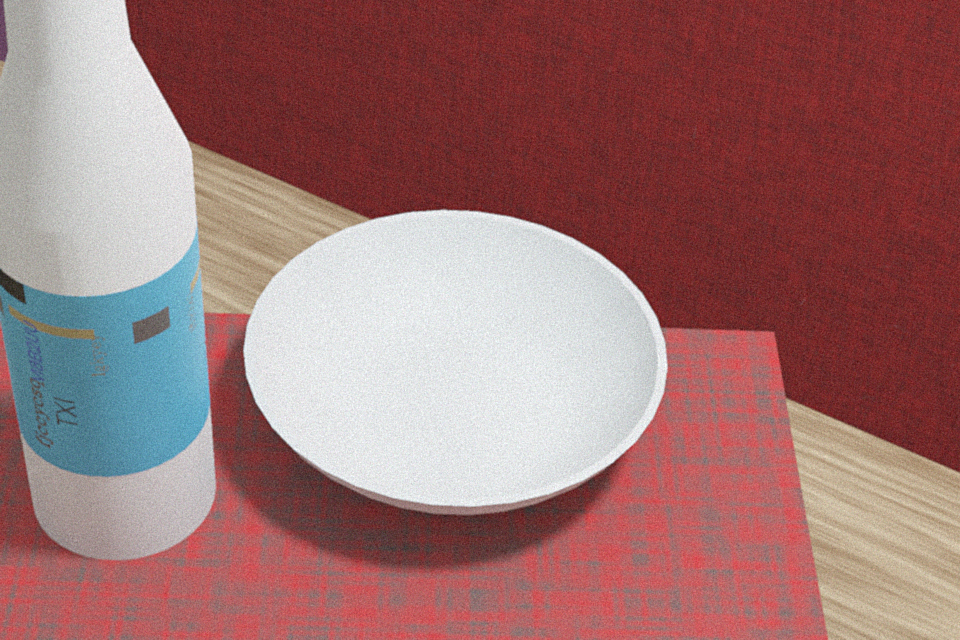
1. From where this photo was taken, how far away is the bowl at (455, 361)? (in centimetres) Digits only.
65.3
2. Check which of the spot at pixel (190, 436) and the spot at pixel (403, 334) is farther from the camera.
spot at pixel (403, 334)
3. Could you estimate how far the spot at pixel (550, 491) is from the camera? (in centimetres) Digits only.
57.0
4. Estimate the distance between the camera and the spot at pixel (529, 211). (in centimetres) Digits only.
117.0
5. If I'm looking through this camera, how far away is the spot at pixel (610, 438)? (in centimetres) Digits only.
60.9
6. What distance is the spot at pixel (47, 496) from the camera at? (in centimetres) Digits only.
57.4
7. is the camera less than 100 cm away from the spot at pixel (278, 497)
yes
